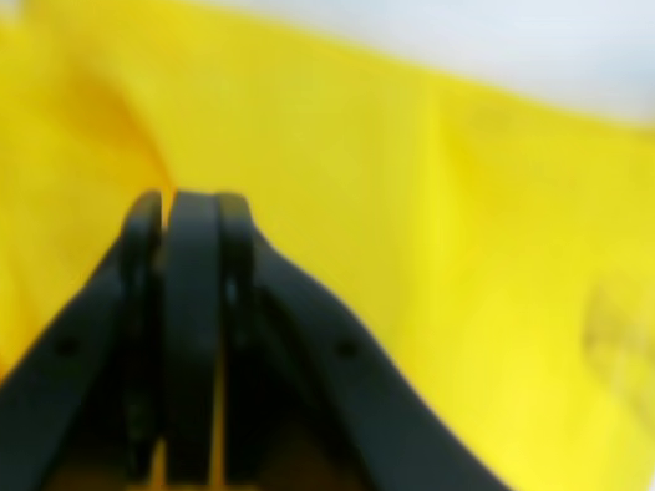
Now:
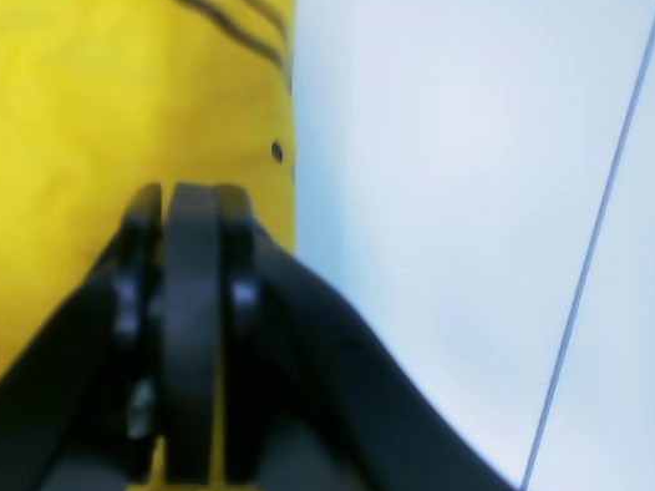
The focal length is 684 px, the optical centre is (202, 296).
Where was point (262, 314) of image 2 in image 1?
on the gripper
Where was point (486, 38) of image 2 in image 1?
out of view
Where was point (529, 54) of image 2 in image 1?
out of view
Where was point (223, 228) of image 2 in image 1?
on the gripper
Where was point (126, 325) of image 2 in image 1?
on the gripper
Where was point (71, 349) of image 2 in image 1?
on the gripper
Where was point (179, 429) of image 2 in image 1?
on the gripper
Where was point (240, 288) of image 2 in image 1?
on the gripper
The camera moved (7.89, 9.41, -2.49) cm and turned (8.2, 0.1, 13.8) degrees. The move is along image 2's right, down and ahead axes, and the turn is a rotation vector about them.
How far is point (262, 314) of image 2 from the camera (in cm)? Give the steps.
Match in image 1: it moves with the camera, so can't triangulate
Estimated depth ≈ 9.3 cm
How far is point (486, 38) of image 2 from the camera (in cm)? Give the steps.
Match in image 1: out of view, so can't triangulate
Estimated depth ≈ 21.3 cm
